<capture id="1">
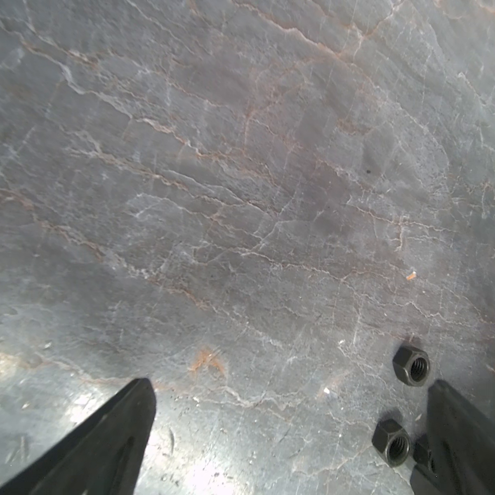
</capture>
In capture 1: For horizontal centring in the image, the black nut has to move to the left.
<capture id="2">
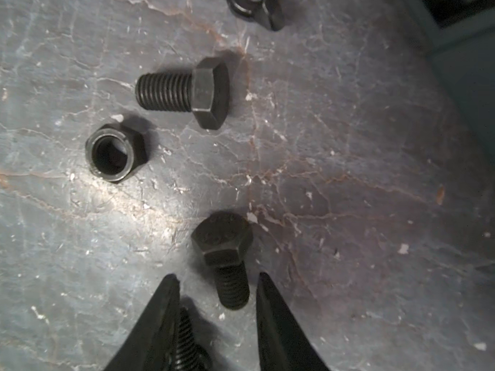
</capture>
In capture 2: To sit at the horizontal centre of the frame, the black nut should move right.
